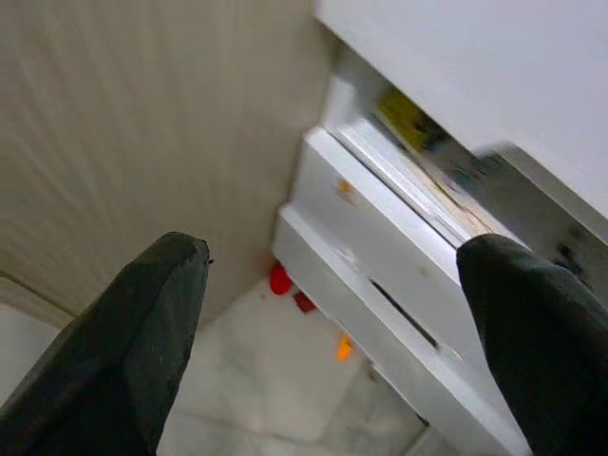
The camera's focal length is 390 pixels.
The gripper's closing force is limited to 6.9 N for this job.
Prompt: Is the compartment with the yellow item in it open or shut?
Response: It is open, so some of what's inside can be seen.

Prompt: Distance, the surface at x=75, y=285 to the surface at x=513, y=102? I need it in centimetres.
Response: 32.0 cm

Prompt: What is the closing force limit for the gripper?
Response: 6.9 N

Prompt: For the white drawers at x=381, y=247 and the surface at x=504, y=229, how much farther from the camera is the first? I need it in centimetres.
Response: 9.2 cm

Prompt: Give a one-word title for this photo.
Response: Drawers

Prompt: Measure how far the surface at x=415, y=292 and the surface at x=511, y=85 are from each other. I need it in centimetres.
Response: 28.4 cm

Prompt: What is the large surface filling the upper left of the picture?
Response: It is a flat panel with a light wood-grain look.

